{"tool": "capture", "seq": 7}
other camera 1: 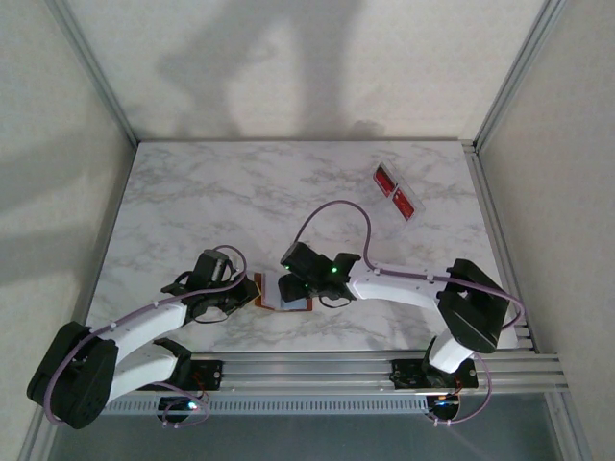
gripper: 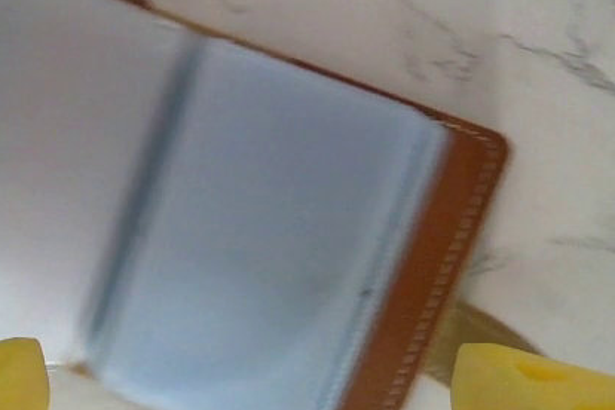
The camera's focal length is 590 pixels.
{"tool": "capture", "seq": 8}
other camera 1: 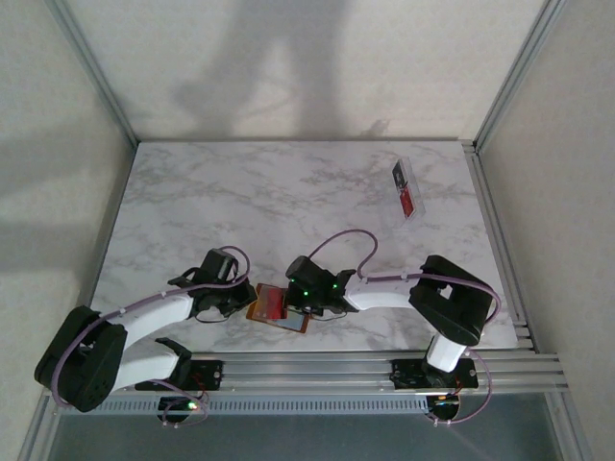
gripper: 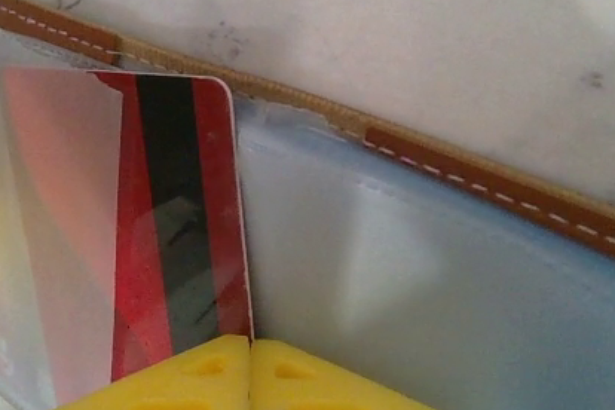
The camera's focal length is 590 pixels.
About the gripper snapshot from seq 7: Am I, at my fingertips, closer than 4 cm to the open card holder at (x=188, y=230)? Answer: no
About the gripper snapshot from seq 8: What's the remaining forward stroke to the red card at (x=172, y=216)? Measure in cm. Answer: 0.9
